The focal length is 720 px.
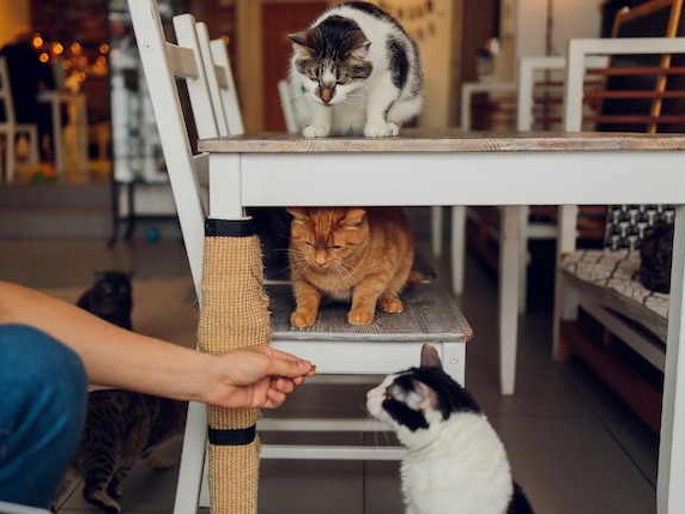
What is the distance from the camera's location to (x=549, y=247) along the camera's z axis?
3390mm

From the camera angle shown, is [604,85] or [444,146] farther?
[604,85]

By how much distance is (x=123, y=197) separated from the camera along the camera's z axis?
4.91m

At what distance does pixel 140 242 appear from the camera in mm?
4706

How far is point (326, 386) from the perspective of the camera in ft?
6.84

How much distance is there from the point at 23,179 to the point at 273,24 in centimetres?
356

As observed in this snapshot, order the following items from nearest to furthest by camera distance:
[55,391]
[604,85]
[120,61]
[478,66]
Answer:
[55,391]
[604,85]
[120,61]
[478,66]

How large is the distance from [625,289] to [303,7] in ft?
23.6

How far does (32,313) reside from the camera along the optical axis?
817 millimetres

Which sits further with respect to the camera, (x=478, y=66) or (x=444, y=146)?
(x=478, y=66)

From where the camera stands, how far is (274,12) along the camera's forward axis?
8147mm

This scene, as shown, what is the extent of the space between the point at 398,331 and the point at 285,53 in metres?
7.51

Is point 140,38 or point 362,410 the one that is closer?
point 140,38

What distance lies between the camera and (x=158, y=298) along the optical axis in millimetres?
3190

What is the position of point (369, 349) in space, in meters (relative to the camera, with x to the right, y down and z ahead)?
(0.04, 0.14, 1.11)

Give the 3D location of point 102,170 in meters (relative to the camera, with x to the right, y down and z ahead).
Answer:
(-2.31, -0.83, 6.97)

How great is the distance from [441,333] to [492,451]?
0.64ft

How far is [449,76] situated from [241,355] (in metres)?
5.71

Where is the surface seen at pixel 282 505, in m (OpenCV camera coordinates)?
(-0.12, 0.49, 1.43)

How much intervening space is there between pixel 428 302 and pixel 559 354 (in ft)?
3.80

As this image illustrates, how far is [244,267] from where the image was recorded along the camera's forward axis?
103 cm

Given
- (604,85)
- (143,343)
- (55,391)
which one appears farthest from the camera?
(604,85)

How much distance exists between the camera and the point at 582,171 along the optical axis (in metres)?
1.02
